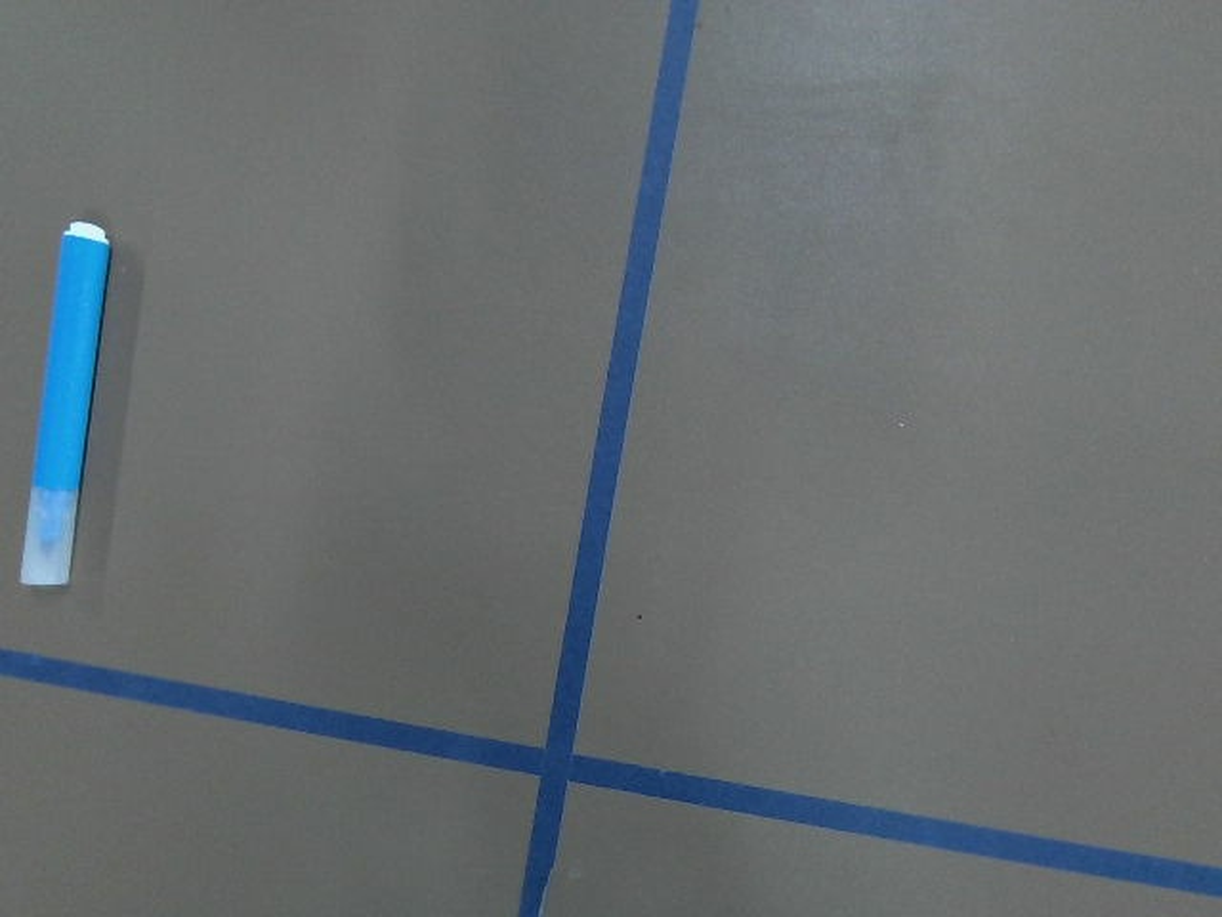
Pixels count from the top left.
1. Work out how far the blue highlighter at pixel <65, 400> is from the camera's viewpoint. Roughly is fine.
32 cm
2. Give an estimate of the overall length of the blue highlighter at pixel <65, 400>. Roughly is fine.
13 cm
